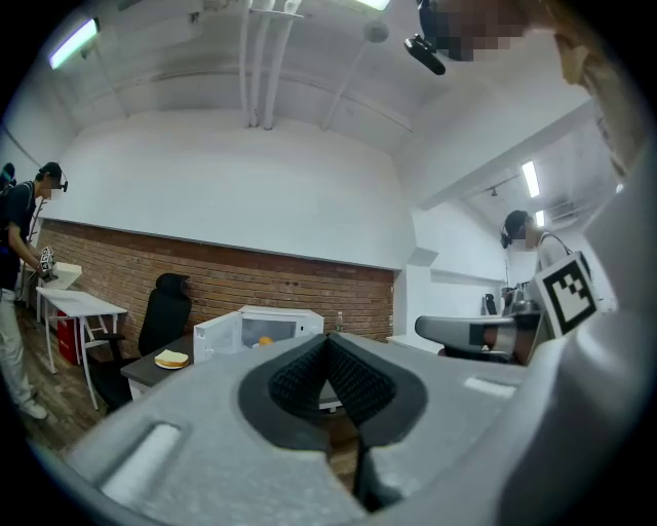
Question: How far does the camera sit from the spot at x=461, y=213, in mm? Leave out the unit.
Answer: 2348

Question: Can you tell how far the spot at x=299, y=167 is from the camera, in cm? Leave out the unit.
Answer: 136.7

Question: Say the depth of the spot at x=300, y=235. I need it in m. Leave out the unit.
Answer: 1.249

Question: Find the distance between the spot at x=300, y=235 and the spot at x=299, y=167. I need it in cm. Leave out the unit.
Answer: 71.2

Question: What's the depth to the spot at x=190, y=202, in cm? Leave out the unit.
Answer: 97.6

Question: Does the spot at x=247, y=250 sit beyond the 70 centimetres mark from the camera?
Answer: yes

